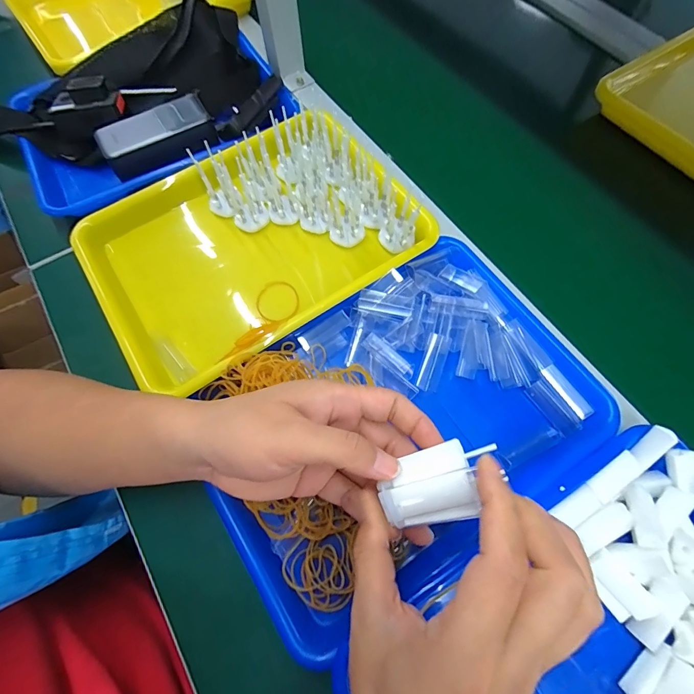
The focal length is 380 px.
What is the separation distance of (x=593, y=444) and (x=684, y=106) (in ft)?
1.644

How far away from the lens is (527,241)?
65.8cm

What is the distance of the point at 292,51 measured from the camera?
518 millimetres

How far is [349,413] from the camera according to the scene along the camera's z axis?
0.258m

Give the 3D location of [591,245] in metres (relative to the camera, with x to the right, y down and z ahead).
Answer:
(0.399, -0.166, 0.618)

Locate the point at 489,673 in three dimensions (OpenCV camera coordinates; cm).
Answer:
(5.9, 13.6, 15.8)

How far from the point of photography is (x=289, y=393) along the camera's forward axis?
24.6 centimetres

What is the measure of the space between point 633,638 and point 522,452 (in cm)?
14.6

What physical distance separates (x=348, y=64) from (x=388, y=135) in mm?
133

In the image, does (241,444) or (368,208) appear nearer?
(241,444)

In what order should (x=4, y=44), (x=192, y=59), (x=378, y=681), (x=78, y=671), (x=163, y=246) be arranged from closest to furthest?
1. (x=378, y=681)
2. (x=78, y=671)
3. (x=163, y=246)
4. (x=192, y=59)
5. (x=4, y=44)

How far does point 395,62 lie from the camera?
0.615 meters

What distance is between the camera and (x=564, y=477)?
30.5cm

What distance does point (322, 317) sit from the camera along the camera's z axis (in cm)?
36.8

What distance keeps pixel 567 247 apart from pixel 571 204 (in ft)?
0.220

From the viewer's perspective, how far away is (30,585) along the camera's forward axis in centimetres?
24.7

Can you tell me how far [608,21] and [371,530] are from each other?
96.6cm

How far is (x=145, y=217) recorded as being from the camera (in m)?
0.438

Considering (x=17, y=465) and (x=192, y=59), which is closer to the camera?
(x=17, y=465)

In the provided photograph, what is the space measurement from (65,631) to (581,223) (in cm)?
78.5

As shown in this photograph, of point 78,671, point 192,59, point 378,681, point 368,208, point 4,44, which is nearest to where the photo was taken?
point 378,681

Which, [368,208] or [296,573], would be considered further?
[368,208]

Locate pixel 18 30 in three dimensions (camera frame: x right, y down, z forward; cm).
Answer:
(-54.3, -52.4, 62.6)
